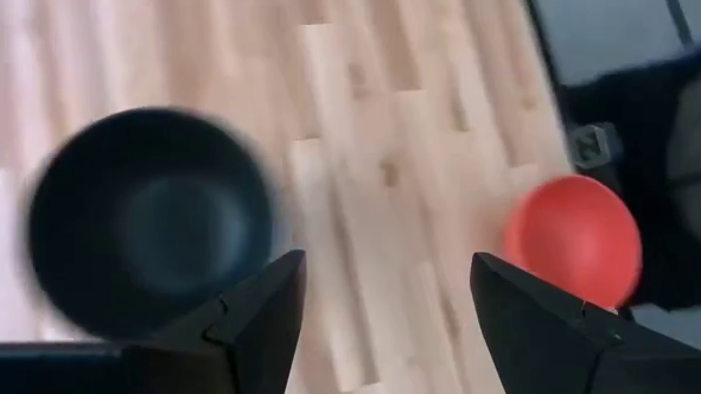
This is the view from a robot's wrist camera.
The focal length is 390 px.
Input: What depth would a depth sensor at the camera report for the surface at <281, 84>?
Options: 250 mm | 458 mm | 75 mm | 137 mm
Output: 458 mm
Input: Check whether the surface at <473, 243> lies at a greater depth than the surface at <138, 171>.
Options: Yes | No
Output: Yes
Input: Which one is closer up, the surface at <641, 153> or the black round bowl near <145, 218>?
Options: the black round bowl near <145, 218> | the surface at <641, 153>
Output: the black round bowl near <145, 218>
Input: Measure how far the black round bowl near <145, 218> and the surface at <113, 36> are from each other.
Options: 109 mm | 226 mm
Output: 226 mm
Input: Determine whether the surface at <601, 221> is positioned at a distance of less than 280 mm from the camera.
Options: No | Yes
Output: No
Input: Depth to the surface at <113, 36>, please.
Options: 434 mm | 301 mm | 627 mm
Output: 434 mm
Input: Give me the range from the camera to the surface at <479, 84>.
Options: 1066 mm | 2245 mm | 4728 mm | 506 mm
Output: 506 mm
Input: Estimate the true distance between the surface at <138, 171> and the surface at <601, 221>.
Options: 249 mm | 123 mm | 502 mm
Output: 502 mm
